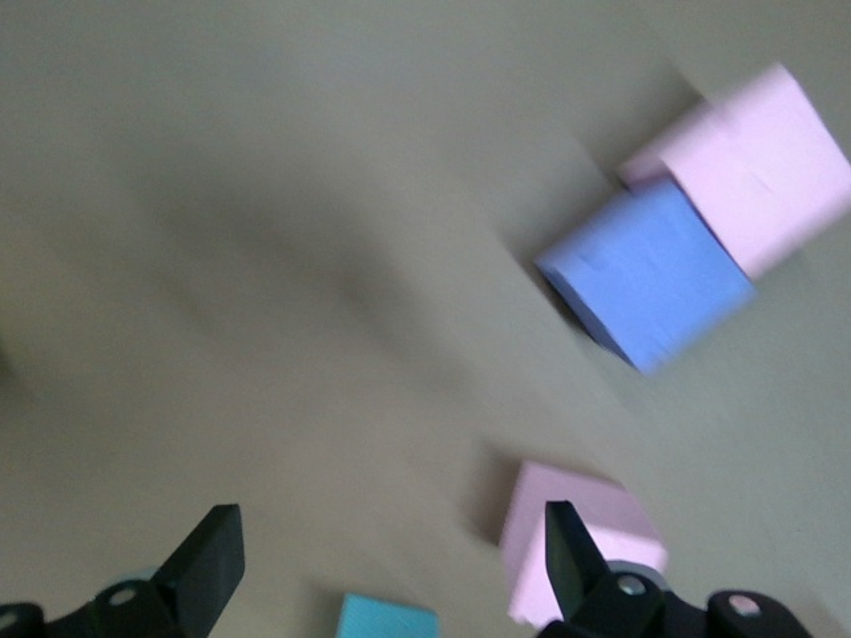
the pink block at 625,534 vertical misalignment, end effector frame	Down by 2.0 inches
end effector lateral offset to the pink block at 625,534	Right by 4.2 inches
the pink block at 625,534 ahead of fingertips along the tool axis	2.9 inches
